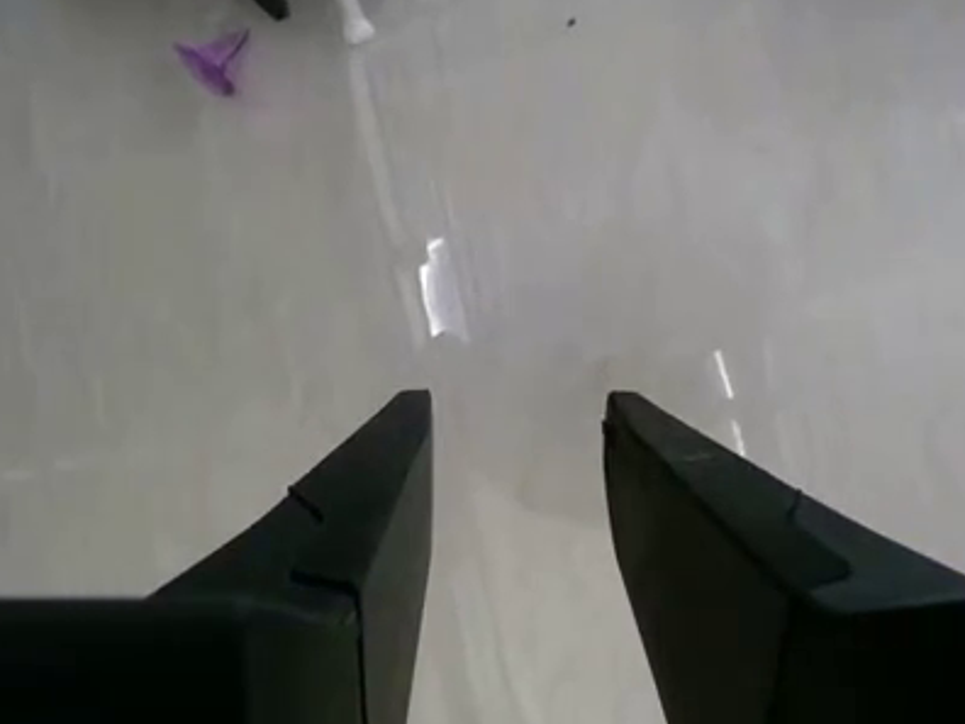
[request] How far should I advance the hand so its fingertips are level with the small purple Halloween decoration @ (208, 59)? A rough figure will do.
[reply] 0.17 m more.
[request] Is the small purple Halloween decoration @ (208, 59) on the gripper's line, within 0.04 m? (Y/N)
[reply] N.
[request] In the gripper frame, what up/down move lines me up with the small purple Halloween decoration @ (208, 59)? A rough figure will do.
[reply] Shift 0.04 m up.
